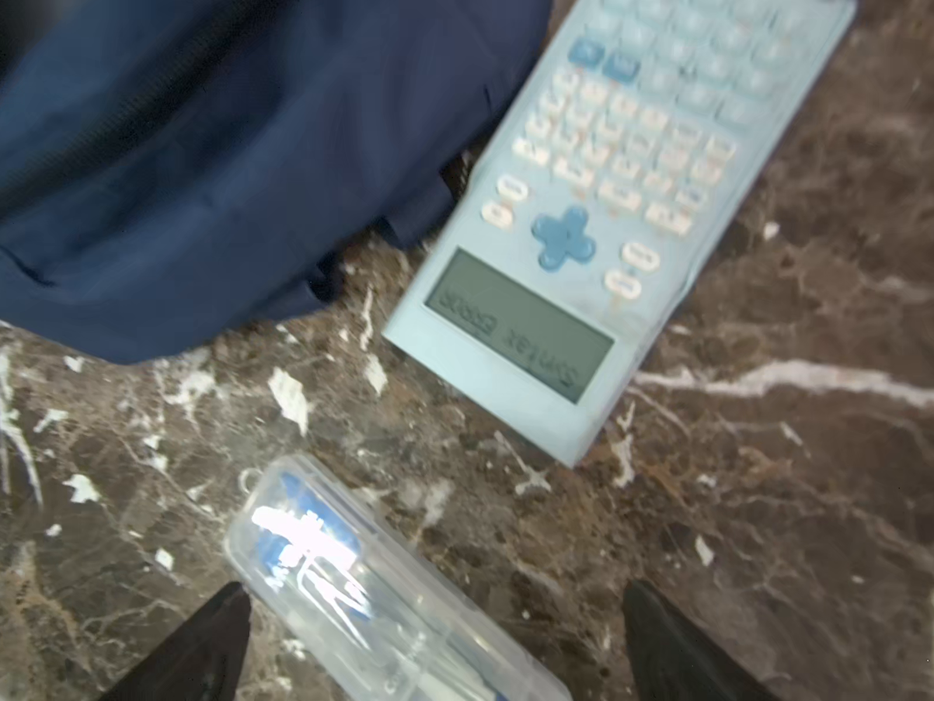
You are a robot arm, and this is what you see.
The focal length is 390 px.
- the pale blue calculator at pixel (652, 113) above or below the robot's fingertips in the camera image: Above.
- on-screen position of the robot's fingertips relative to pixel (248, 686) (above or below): Above.
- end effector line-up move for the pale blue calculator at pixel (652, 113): 75 mm to the right; 95 mm up.
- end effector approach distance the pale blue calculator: 86 mm.
